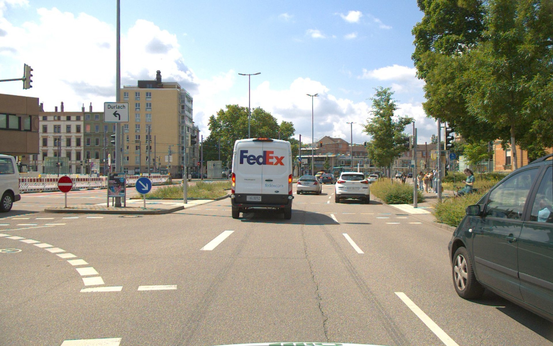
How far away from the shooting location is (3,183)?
16.2 metres

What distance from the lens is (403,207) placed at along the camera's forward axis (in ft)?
70.7

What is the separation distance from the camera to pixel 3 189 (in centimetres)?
1608

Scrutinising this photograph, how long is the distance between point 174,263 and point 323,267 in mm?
2490

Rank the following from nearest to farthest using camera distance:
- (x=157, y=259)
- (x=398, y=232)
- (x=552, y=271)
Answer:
(x=552, y=271), (x=157, y=259), (x=398, y=232)

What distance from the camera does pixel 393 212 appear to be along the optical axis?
63.7ft

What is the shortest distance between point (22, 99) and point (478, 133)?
36376 millimetres

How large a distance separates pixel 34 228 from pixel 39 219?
262cm

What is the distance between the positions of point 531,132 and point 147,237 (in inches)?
823

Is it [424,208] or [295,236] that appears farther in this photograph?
[424,208]

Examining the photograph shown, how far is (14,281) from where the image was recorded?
6.32 m

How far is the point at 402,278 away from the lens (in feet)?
23.0

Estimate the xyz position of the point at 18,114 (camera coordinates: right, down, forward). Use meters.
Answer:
(-22.49, -4.53, 39.82)

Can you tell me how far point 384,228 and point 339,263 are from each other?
18.3 ft

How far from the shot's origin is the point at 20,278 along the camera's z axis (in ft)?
21.2

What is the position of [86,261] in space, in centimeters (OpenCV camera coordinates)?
(-325, 145, 777)

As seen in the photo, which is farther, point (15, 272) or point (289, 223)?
point (289, 223)

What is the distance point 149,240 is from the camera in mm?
10296

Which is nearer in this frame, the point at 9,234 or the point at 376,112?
the point at 9,234

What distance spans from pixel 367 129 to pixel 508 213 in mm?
24988

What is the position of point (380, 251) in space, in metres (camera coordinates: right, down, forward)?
(1.98, 1.55, 9.27)

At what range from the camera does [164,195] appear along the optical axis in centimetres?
2584

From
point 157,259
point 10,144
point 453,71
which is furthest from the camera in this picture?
point 10,144
